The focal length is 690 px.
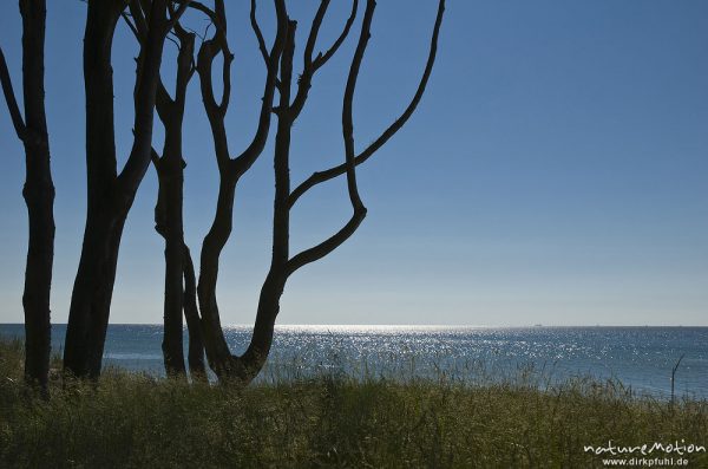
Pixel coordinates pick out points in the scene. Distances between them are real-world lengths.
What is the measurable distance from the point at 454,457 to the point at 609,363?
222ft

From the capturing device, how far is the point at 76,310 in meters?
8.55

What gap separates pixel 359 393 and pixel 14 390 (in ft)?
13.7

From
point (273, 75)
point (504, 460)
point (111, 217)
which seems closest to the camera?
point (504, 460)

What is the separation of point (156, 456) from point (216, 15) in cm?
736

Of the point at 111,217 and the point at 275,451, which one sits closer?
the point at 275,451

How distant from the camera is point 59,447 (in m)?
6.07

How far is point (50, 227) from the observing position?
8.61 meters

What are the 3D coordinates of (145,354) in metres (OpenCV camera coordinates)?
(-19.47, 11.25, 64.56)

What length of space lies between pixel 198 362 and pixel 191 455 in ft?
17.4

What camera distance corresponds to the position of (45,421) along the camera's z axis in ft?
22.2

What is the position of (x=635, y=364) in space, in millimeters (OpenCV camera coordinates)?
(26926, 12419, 66062)

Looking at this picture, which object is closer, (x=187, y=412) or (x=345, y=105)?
(x=187, y=412)

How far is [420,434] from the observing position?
5621mm

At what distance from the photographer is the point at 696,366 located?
60.4 m

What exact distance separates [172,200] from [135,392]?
3535 mm

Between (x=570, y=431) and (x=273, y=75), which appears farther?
(x=273, y=75)

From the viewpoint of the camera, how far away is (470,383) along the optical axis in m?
8.16

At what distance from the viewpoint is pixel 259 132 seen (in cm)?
1017

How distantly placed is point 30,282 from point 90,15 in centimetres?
354

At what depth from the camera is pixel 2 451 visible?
20.2 ft

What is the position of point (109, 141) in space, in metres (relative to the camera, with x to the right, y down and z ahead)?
(-3.18, -1.21, 8.97)

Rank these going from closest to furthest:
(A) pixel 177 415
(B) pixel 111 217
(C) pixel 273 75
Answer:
(A) pixel 177 415 < (B) pixel 111 217 < (C) pixel 273 75
